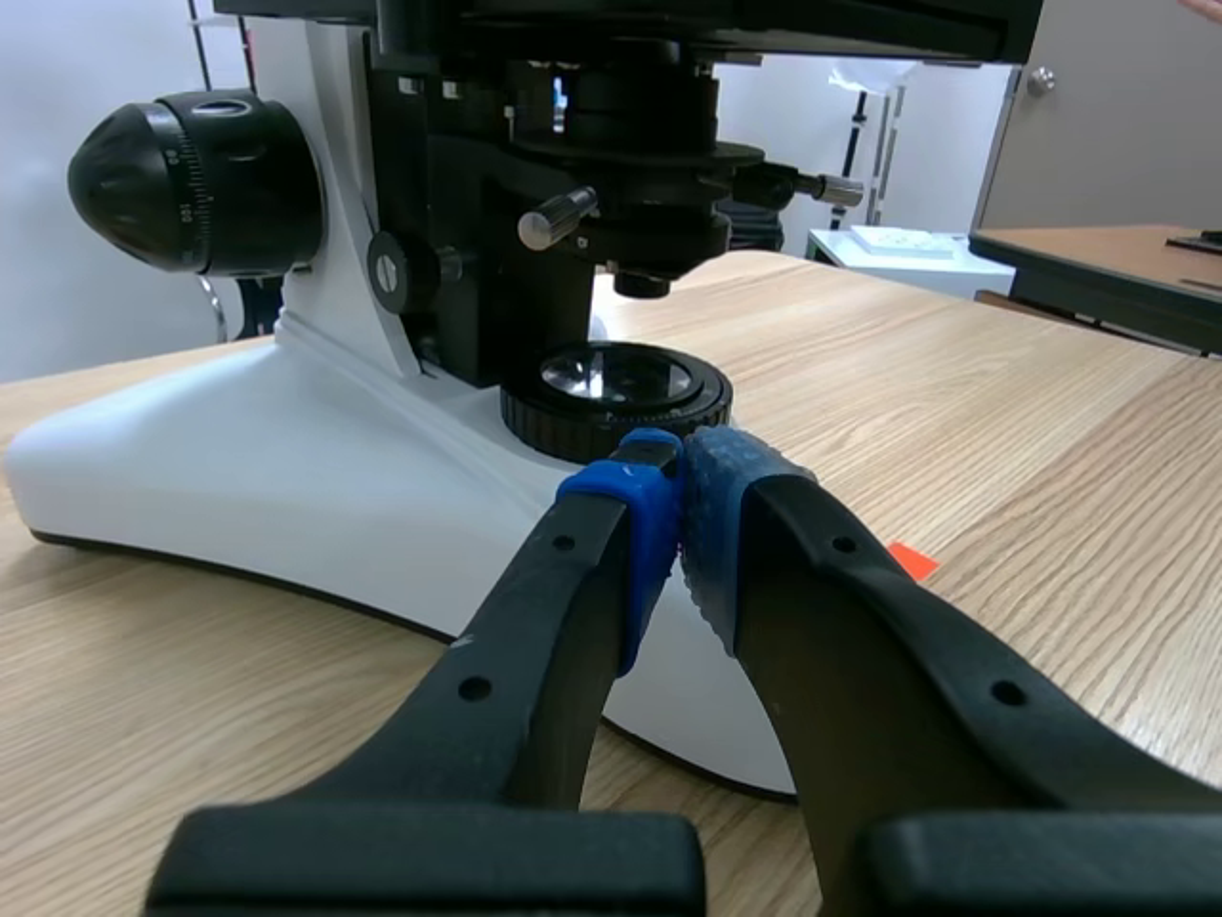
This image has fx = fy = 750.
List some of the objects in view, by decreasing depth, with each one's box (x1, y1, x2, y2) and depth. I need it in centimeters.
1. gray door: [980, 0, 1222, 229], 235.1 cm
2. brown wooden table: [970, 225, 1222, 353], 80.0 cm
3. brown wooden table: [0, 254, 1222, 917], 35.6 cm
4. orange paper piece: [888, 543, 939, 581], 28.7 cm

